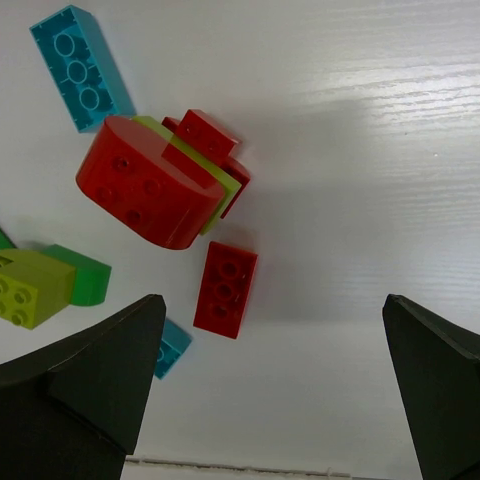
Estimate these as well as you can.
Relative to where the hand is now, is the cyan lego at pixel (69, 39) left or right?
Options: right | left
left

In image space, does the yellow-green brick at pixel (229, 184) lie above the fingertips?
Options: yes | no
yes

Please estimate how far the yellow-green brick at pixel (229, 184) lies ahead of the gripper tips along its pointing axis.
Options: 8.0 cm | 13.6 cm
8.0 cm

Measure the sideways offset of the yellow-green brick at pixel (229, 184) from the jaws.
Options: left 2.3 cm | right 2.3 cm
left 2.3 cm

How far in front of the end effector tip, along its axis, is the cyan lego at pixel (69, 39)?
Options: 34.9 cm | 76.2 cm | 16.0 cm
16.0 cm

